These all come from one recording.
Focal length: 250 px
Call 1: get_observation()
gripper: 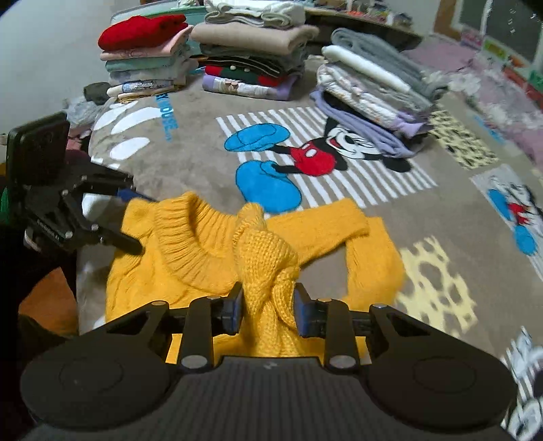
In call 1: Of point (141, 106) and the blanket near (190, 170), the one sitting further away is point (141, 106).
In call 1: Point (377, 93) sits 0.407m from the camera.
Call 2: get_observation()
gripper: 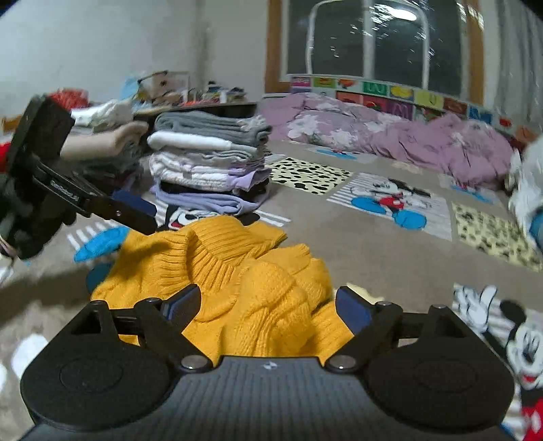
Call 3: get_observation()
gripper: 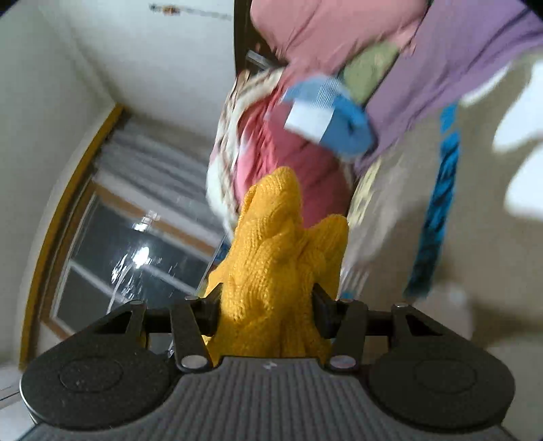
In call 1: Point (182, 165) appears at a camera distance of 0.376m.
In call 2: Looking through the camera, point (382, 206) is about 0.546m away.
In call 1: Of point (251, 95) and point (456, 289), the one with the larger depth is point (251, 95).
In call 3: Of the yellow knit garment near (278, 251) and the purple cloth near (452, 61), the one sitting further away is the purple cloth.
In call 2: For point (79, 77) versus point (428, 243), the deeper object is point (79, 77).
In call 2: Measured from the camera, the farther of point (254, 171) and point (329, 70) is point (329, 70).
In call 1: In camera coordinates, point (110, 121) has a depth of 0.478m.
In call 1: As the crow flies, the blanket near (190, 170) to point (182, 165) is 0.020m.
